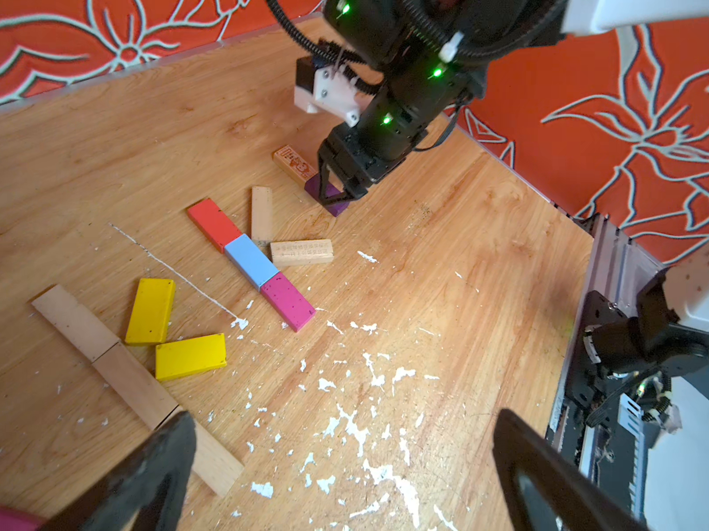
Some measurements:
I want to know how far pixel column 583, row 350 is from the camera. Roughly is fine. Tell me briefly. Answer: Roughly 44 cm.
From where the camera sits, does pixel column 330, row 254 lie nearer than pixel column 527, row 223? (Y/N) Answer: Y
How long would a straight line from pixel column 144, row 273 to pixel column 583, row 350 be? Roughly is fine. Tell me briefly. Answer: It comes to 57 cm.
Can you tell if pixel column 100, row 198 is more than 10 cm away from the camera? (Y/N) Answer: Y
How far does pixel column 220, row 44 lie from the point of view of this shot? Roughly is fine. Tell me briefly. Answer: Depth: 49 cm.
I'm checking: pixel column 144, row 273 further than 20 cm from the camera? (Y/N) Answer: Y
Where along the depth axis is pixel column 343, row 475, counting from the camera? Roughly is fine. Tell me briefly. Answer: 29 cm, roughly.
